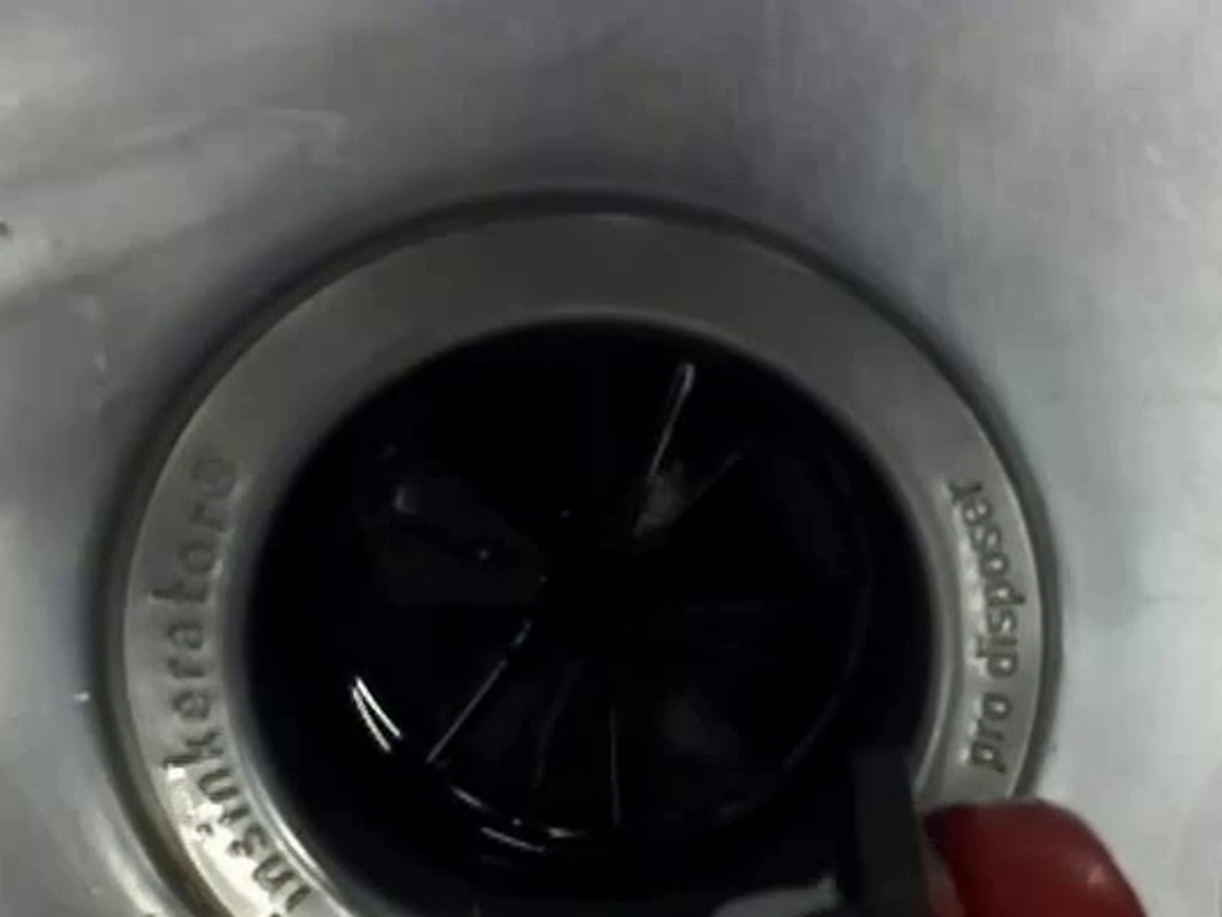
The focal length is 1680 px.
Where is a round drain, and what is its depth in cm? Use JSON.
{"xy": [573, 555], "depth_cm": 22.4}
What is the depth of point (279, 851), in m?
0.213
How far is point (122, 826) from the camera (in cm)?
20.9
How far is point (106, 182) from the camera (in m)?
0.182
